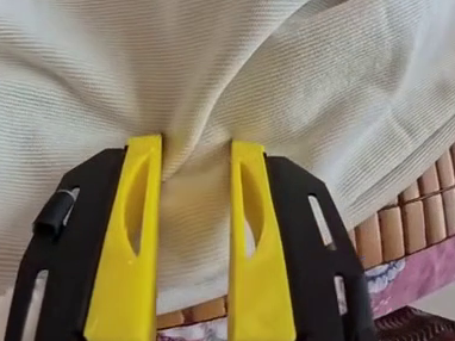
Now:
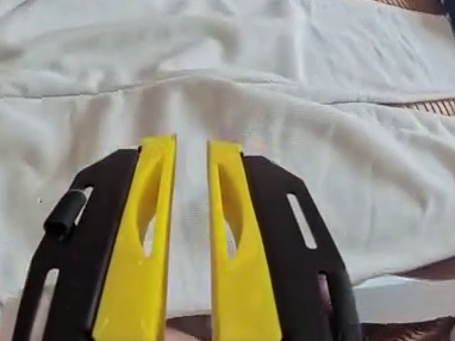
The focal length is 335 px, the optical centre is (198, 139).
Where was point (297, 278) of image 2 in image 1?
on the gripper
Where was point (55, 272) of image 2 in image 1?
on the gripper
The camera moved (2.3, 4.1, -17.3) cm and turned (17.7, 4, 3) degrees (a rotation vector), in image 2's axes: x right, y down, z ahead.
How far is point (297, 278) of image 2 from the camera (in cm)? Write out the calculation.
In image 1: it moves with the camera, so can't triangulate
Depth ≈ 7.2 cm
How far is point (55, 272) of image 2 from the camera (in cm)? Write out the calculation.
In image 1: it moves with the camera, so can't triangulate
Depth ≈ 7.3 cm
